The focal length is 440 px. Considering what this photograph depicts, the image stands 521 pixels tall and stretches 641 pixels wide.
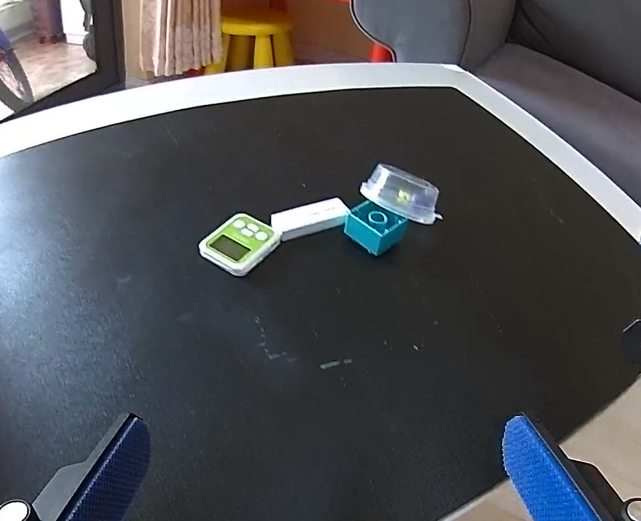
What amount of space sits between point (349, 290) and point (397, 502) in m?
0.14

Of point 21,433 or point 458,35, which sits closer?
point 21,433

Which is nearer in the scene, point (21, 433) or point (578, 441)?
point (21, 433)

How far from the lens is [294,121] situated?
0.44 metres

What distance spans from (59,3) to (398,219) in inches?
95.90

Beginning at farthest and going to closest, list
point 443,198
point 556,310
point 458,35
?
point 458,35 > point 443,198 > point 556,310

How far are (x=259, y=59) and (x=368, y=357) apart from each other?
134.6cm

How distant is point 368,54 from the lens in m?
1.57

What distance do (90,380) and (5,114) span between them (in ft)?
4.60

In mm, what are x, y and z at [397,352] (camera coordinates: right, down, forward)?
(45, 54, 251)

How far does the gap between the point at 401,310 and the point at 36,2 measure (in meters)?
2.59

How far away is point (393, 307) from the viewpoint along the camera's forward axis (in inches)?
10.86

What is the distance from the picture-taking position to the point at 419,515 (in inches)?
7.18

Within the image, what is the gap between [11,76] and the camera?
129.6cm

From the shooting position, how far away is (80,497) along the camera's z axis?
7.0 centimetres

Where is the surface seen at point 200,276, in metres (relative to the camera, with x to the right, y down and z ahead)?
(-0.078, 0.010, 0.278)

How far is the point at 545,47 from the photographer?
976mm

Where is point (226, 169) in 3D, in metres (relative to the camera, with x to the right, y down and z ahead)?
(-0.080, -0.079, 0.366)

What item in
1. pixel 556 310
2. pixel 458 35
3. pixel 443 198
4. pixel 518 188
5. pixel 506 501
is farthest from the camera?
pixel 458 35

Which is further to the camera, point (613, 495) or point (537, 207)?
point (537, 207)

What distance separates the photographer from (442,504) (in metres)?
0.19

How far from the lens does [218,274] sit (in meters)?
0.28

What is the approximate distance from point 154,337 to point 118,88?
1499 millimetres
